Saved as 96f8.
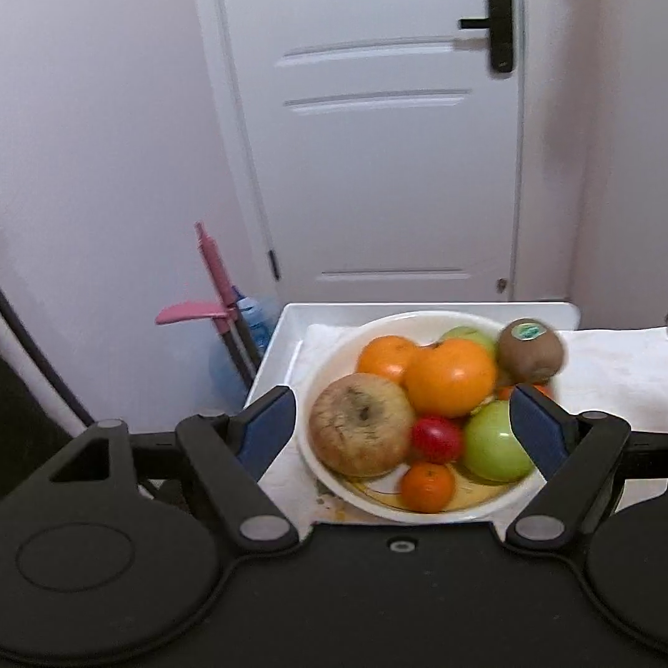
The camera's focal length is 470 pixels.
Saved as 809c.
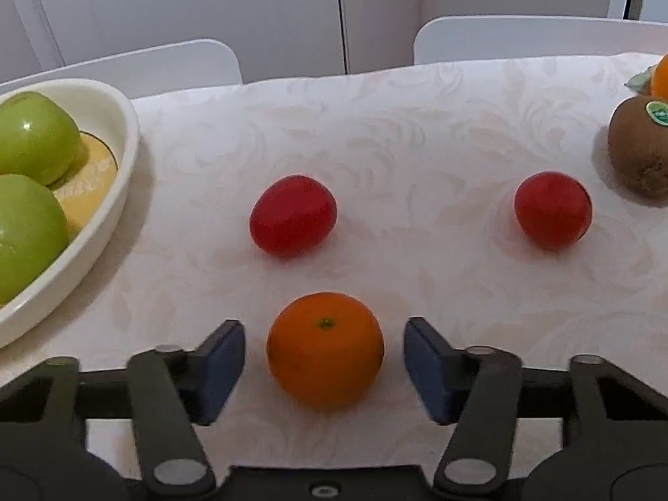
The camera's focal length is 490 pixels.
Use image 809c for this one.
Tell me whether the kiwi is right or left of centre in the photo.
Right.
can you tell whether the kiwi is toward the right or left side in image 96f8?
Right.
